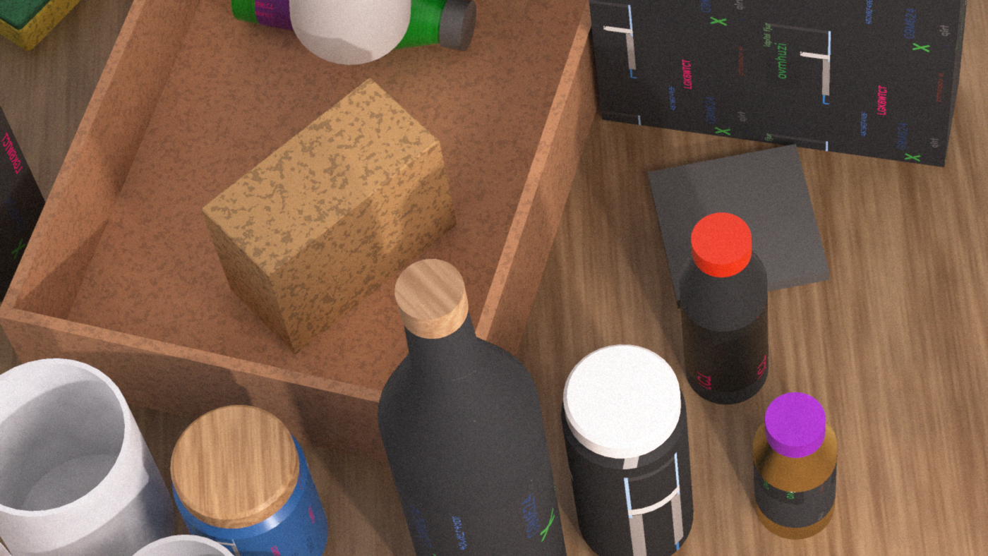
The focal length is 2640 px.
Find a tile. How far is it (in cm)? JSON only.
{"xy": [751, 197], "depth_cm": 147.6}
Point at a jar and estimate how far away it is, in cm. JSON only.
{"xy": [628, 452], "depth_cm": 126.3}
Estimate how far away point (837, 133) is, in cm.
147.8
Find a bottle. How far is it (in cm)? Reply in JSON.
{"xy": [724, 312], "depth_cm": 133.8}
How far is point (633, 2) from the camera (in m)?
1.412
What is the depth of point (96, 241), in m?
1.506
